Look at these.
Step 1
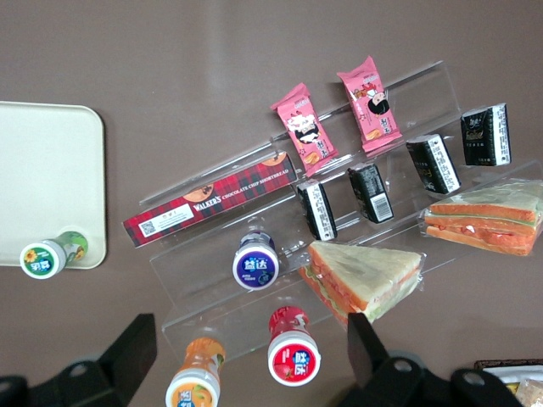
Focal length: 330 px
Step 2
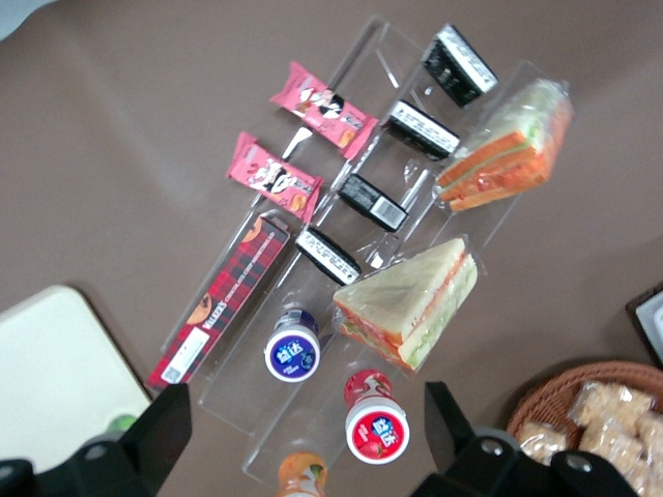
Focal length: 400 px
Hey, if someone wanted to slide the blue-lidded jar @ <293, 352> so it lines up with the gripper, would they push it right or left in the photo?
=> right
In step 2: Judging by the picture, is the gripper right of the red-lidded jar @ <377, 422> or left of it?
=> left
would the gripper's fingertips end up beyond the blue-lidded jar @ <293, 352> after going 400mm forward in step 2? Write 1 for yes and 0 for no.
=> 1
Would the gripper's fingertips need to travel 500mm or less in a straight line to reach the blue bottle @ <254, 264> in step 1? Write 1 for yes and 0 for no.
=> 1
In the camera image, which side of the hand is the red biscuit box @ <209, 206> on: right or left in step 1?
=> left
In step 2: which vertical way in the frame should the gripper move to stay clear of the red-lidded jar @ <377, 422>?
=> up
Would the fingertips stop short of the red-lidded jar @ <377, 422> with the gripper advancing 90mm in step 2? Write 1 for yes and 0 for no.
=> 1
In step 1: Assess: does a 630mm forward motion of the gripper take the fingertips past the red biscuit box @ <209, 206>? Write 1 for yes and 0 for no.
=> 1
